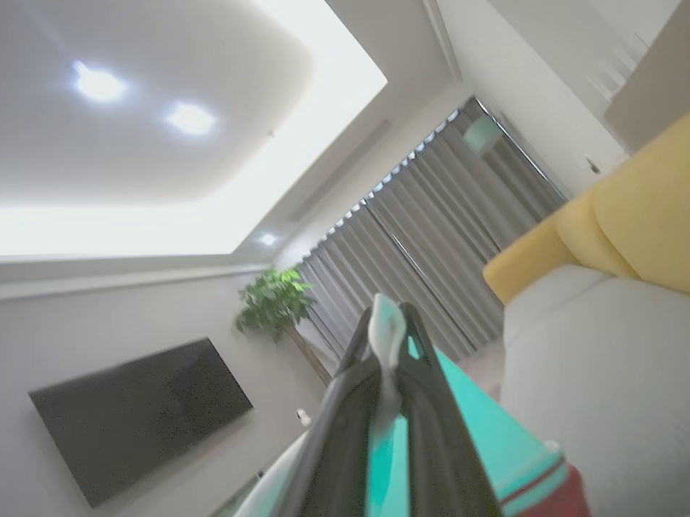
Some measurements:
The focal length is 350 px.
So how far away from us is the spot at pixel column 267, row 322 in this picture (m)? Approximately 3.60 meters.
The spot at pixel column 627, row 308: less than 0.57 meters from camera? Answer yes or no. no
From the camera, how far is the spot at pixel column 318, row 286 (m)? The camera is 4.43 meters from the spot at pixel column 318, row 286.
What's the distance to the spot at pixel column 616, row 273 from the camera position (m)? About 1.39 meters.
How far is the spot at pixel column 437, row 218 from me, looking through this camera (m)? The depth is 3.71 meters.
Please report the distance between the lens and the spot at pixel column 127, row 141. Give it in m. 2.37 meters or so.
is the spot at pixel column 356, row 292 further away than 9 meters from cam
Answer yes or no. no
